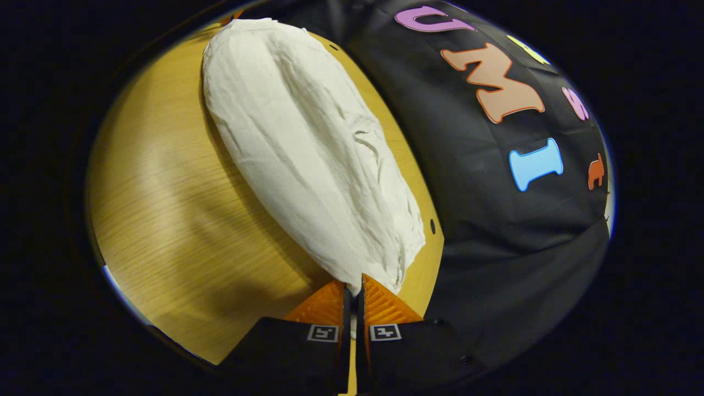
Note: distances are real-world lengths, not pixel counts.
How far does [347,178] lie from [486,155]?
2.048 feet

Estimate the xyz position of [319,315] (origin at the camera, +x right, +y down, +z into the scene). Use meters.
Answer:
(-0.018, 0.070, 0.076)

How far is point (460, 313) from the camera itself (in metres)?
0.482

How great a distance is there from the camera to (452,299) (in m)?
0.571

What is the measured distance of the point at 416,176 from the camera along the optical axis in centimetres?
59.5

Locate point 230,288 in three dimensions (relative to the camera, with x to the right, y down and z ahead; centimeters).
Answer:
(-8.4, 6.7, 8.6)

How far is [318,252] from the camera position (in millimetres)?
130

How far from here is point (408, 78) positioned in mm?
493

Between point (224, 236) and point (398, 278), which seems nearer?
point (224, 236)

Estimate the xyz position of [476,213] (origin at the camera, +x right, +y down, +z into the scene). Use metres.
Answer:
(0.515, 0.050, 0.603)

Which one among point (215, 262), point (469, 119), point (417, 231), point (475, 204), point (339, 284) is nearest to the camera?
point (215, 262)

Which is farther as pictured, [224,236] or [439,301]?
[439,301]

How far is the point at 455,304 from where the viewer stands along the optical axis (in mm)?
536

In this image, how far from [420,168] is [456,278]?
1.989 feet

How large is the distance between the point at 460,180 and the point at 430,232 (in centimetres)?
27.2

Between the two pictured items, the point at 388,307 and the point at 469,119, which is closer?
the point at 388,307

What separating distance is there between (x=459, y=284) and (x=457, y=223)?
0.327m

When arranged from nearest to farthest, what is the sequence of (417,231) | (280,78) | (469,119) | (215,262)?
(215,262) < (280,78) < (417,231) < (469,119)

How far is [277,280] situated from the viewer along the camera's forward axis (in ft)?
0.376

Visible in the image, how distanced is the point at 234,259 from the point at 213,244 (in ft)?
0.062

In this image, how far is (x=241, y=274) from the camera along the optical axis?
0.314 ft

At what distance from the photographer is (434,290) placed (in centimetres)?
66.4

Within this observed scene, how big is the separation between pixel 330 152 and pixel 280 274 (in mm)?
150
